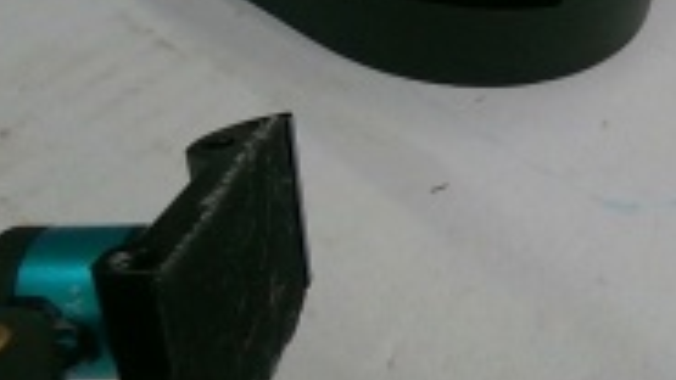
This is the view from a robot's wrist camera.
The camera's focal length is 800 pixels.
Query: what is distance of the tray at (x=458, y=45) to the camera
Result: 24.2 centimetres
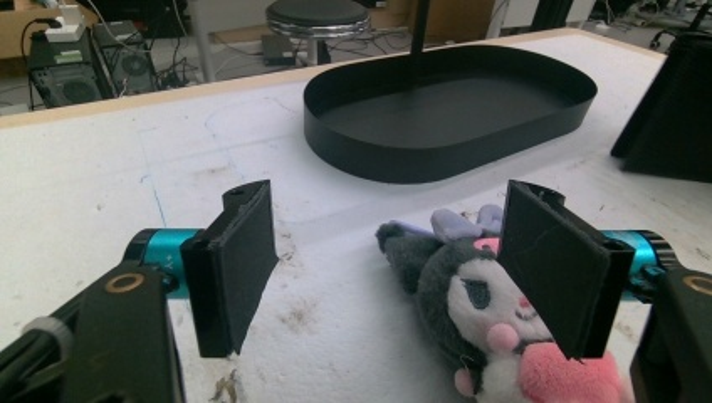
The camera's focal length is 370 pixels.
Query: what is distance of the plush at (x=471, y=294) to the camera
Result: 13.6 centimetres
